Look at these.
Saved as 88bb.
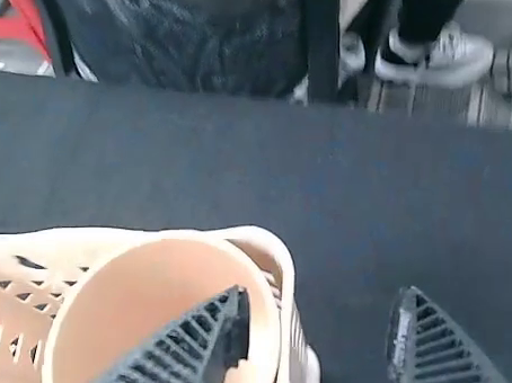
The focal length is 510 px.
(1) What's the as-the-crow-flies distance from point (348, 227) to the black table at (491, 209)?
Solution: 88 mm
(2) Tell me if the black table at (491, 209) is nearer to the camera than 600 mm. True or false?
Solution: True
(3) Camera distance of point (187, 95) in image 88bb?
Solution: 402 mm
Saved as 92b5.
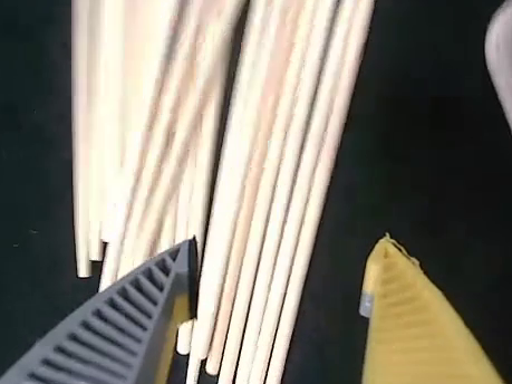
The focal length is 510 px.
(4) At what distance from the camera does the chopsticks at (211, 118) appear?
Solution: 199 mm
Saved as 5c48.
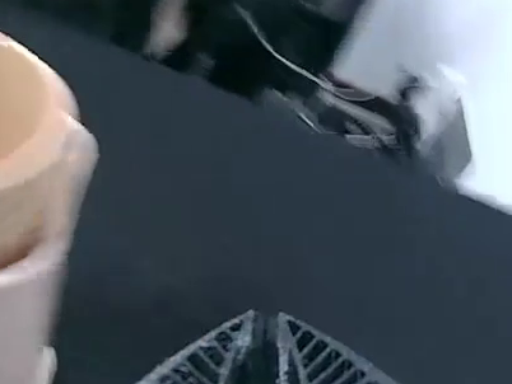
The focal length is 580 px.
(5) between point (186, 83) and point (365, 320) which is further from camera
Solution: Point (186, 83)
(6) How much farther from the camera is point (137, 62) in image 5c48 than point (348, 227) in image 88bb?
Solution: 142 mm
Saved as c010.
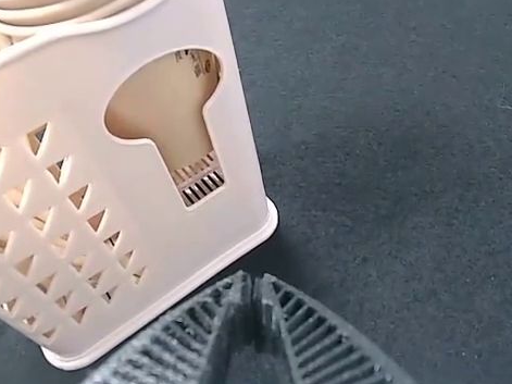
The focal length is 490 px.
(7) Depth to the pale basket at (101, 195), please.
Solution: 191 mm
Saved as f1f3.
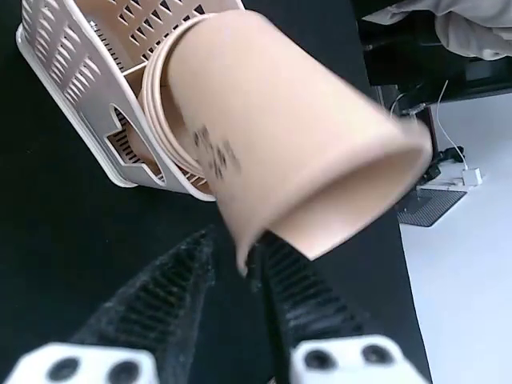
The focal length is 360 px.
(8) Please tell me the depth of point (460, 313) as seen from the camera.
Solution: 1067 mm
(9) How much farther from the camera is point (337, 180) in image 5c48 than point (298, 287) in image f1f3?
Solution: 344 mm
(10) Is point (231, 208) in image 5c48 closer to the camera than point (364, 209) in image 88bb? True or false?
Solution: False
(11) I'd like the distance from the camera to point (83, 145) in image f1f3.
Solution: 293 mm
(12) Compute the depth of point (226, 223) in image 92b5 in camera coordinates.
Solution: 201 mm
